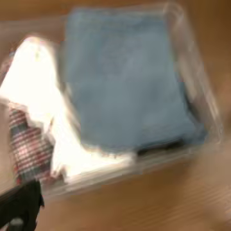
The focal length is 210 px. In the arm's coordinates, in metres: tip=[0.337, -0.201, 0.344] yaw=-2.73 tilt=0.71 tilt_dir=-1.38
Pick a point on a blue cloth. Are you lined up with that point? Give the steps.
Blue cloth: at (123, 83)
Where the gripper would land if lowered straight down: (112, 172)
Gap right in the picture ≈ 0.009 m
Gap up in the picture ≈ 0.139 m
Picture right, in the arm's axes = (cos(yaw), sin(yaw)) = (cos(-2.73), sin(-2.73)) = (-0.916, -0.400)
Picture up, in the arm's axes = (-sin(yaw), cos(yaw)) = (0.400, -0.916)
Move = gap right × picture right + gap up × picture up = 0.009 × (-0.916, -0.400) + 0.139 × (0.400, -0.916) = (0.047, -0.131) m
New position = tip + move = (0.337, -0.201) + (0.047, -0.131) = (0.384, -0.332) m
Distance to move = √(0.047² + (-0.131)²) = 0.139 m
Lined up (within 0.02 m)? 0.139 ≥ 0.02, so no
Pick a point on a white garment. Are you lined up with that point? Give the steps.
White garment: at (33, 76)
Where the gripper would land if lowered straight down: (112, 172)
Gap right in the picture ≈ -0.125 m
Gap up in the picture ≈ 0.138 m
Picture right, in the arm's axes = (cos(yaw), sin(yaw)) = (cos(-2.73), sin(-2.73)) = (-0.916, -0.400)
Picture up, in the arm's axes = (-sin(yaw), cos(yaw)) = (0.400, -0.916)
Move = gap right × picture right + gap up × picture up = -0.125 × (-0.916, -0.400) + 0.138 × (0.400, -0.916) = (0.170, -0.076) m
New position = tip + move = (0.337, -0.201) + (0.170, -0.076) = (0.507, -0.277) m
Distance to move = √(0.170² + (-0.076)²) = 0.186 m
Lined up (within 0.02 m)? 0.186 ≥ 0.02, so no
